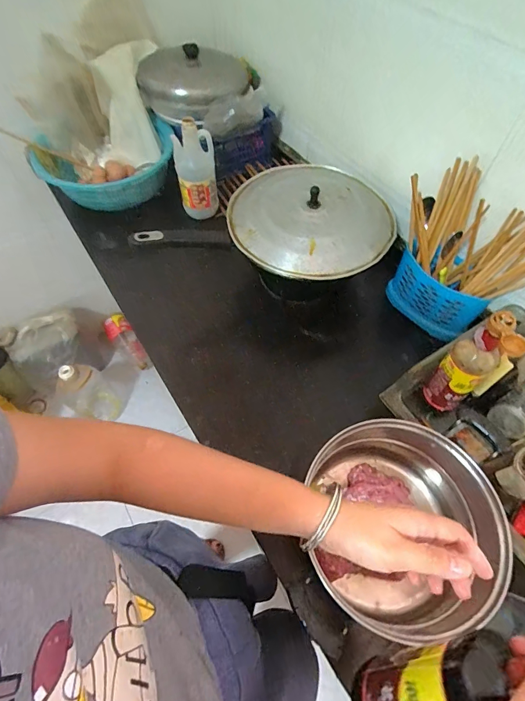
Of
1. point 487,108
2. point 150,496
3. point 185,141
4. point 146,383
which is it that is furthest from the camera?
point 146,383

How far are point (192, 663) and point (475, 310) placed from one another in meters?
0.663

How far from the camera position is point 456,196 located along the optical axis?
62.1 cm

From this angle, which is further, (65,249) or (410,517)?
(65,249)

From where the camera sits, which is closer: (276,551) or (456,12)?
(276,551)

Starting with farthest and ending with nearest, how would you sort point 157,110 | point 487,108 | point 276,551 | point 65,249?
point 65,249 → point 157,110 → point 487,108 → point 276,551

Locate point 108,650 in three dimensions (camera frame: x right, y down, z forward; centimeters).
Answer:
(-9.7, 18.8, 22.8)

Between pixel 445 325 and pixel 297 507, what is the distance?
555mm

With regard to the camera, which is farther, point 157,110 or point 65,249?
point 65,249

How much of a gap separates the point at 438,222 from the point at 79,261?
1247mm

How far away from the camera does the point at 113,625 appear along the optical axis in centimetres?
24.0

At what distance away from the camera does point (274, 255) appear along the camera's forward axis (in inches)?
25.71

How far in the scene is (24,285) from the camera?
1357 millimetres

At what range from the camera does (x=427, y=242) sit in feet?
2.208

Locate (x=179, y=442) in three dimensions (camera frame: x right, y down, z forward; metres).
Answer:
(-0.079, 0.088, 0.348)

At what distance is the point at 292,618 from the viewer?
2.155 feet

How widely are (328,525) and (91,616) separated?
0.585 ft

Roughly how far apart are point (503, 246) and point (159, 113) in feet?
2.815

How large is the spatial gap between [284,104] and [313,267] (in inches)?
20.03

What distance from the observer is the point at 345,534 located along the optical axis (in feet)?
0.953

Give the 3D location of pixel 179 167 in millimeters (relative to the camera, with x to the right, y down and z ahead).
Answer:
(-185, -405, 805)

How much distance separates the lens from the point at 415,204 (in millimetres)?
619

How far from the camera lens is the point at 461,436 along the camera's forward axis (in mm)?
630
